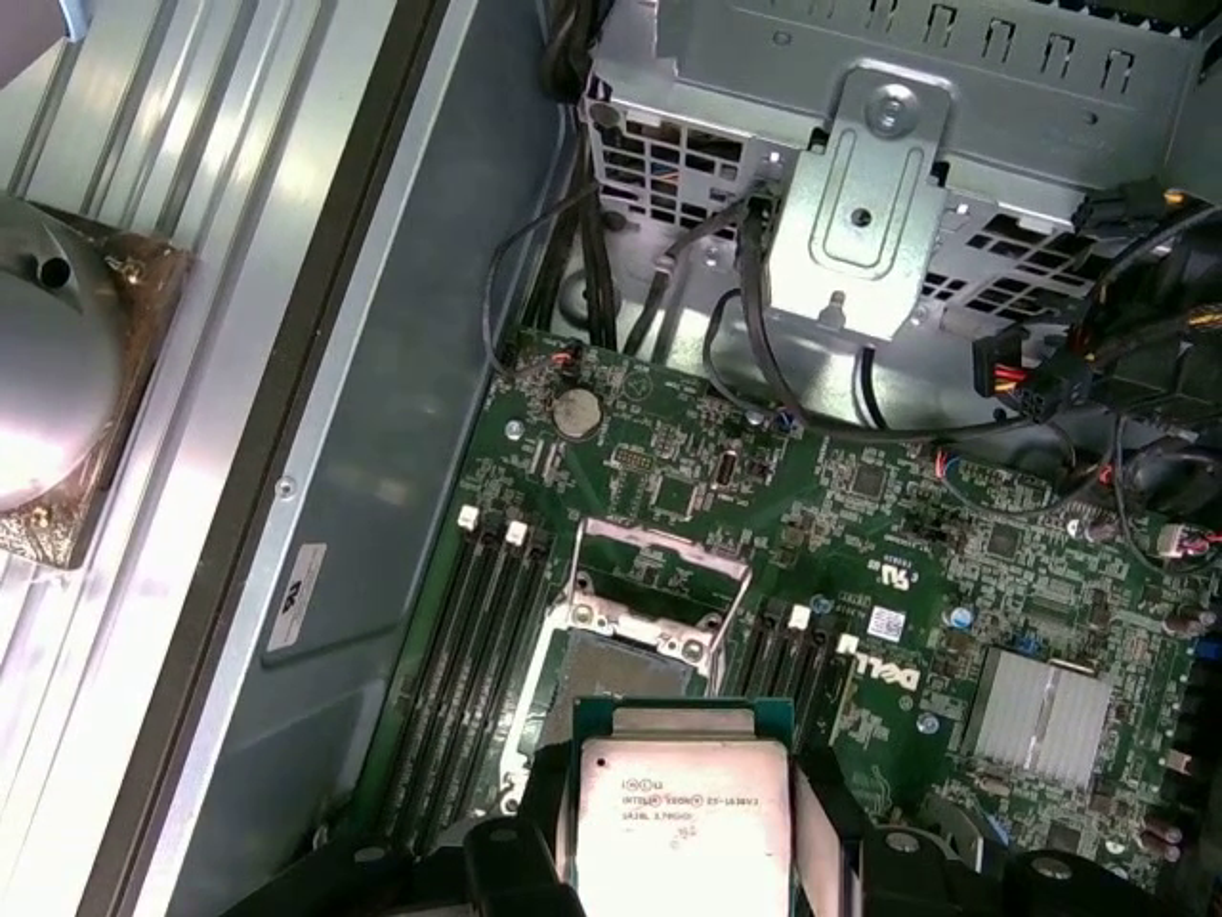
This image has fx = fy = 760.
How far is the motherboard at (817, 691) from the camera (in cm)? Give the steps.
Real size: about 30.8 cm
Endpoints: (427, 575), (1175, 799)
Size in pixels = sqrt((1175 - 427)^2 + (799 - 575)^2) = 781 px
Distance from the camera = focal length * real size / size in pixels = 760 * 30.8 / 781 = 30.0 cm
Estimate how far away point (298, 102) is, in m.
0.364
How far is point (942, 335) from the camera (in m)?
0.326
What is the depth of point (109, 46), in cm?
37.1
